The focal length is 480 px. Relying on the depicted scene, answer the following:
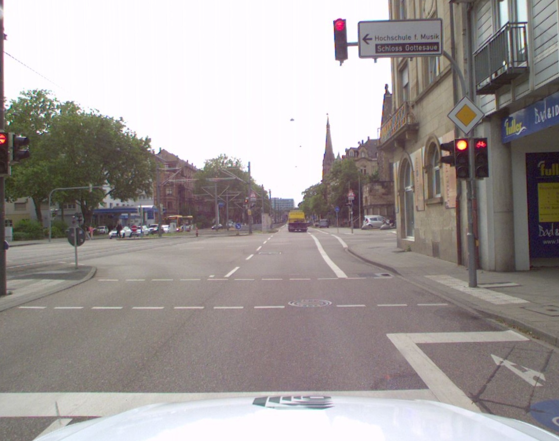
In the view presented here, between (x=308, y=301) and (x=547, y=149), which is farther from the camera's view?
(x=547, y=149)

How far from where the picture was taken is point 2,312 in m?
7.83

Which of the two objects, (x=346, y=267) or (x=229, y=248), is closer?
(x=346, y=267)

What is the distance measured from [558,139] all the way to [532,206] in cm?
179

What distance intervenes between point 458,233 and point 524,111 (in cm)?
390

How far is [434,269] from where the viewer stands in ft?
42.8

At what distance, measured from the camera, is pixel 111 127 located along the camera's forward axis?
243 ft

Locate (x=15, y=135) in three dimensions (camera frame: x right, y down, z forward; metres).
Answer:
(-5.26, -1.66, 9.59)

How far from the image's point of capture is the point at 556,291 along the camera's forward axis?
867 cm

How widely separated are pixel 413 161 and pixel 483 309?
11530 millimetres

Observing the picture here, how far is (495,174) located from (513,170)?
54 cm

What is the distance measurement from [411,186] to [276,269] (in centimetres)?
801

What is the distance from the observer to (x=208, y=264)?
1679cm

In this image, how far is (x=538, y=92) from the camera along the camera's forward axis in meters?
10.6

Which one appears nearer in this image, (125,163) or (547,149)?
(547,149)

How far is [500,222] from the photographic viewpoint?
12.0 meters

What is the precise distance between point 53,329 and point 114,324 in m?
0.79

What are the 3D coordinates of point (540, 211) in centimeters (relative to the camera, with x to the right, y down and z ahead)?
(665, -22, 1218)

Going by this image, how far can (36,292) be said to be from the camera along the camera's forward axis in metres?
9.90

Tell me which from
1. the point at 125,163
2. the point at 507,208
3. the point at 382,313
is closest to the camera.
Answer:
the point at 382,313

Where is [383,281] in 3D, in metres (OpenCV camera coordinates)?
(2.42, 1.41, 11.16)

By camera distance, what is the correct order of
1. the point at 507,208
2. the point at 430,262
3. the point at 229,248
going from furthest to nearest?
1. the point at 229,248
2. the point at 430,262
3. the point at 507,208

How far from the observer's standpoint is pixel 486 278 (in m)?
11.0
